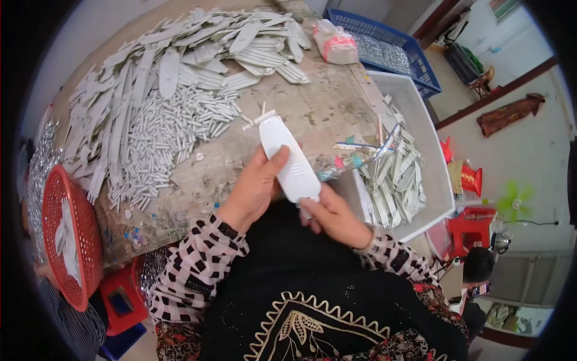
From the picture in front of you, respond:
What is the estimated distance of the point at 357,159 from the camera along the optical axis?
40.5 centimetres

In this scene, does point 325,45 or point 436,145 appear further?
point 436,145

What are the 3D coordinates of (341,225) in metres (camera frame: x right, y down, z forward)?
(0.061, 0.066, 0.272)

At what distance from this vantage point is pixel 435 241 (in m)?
1.382

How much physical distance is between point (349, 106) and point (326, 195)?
26.6cm

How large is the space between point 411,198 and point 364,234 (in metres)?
0.781

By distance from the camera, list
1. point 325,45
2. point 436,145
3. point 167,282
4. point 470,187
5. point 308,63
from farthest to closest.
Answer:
point 470,187 > point 436,145 > point 308,63 > point 325,45 > point 167,282

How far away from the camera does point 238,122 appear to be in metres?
0.369

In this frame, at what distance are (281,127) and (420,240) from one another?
1.587 m

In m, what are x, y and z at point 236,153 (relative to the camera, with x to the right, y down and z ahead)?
(-0.133, -0.059, 0.358)

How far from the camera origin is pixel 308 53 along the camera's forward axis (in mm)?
443

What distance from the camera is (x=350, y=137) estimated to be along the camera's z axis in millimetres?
412

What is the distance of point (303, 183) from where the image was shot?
0.277 metres

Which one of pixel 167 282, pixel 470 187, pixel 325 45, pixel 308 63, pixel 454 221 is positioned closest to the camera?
pixel 167 282

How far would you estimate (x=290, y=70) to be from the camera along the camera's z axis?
409 mm

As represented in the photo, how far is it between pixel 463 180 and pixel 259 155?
1.840 meters

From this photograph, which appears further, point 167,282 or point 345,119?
point 345,119

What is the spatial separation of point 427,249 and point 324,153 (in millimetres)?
1565

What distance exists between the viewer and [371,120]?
0.435 meters

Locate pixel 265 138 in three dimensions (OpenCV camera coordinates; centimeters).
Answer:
(-5.3, -6.3, 26.2)

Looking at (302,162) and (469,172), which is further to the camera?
(469,172)

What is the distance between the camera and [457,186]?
123.5cm

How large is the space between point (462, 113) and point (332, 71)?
181.4 centimetres
